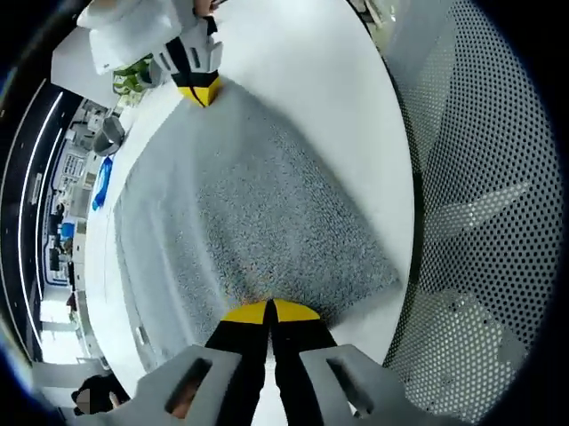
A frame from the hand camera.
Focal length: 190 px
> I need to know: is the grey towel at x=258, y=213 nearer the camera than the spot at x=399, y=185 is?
No
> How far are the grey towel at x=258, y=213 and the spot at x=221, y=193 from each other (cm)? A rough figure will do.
approx 4 centimetres
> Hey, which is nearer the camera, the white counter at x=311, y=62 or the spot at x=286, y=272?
Going with the spot at x=286, y=272.
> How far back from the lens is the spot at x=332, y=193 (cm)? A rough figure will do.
The depth is 12 centimetres.
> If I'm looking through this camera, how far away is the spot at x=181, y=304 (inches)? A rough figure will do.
Estimated at 6 inches.
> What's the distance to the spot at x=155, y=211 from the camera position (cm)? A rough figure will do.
Somewhere near 19 centimetres.
